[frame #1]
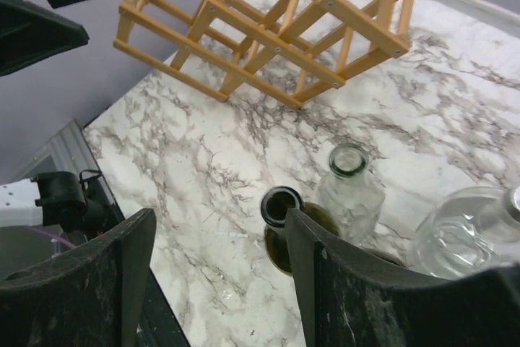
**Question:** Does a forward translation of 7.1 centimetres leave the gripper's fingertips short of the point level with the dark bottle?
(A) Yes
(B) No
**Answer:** B

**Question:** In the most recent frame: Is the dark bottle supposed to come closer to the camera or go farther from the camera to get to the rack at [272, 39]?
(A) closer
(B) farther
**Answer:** B

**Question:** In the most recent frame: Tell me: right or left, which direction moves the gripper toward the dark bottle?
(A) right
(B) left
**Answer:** A

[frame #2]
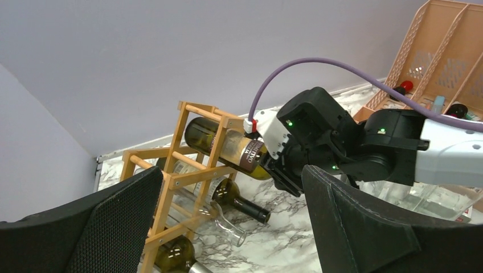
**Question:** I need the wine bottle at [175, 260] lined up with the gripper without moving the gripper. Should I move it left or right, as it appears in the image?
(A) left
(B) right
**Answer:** B

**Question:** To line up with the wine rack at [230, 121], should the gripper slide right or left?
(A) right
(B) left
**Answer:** B

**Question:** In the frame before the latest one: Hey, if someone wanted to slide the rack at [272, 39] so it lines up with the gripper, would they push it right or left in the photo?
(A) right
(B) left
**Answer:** B

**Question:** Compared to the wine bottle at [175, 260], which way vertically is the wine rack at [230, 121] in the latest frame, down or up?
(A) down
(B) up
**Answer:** B

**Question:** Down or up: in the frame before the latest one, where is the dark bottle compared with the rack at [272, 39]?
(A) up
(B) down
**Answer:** B

